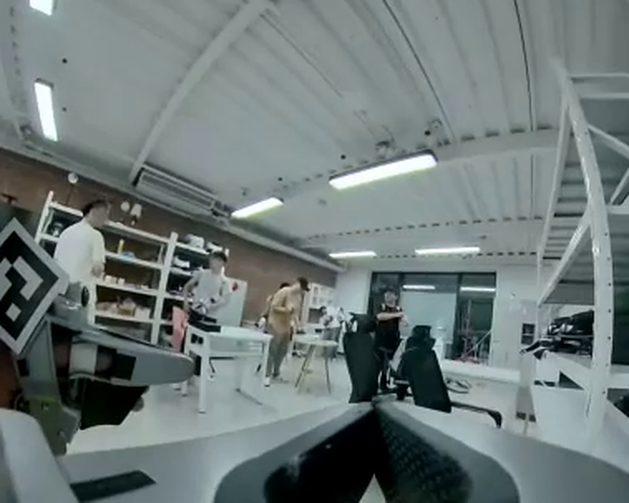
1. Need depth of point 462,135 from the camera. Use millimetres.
2012
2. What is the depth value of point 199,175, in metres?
3.944
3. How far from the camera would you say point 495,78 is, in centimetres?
136.2
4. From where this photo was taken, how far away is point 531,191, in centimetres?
234.2
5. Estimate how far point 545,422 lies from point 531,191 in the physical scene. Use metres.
2.732
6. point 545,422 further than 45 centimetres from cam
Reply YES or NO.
YES
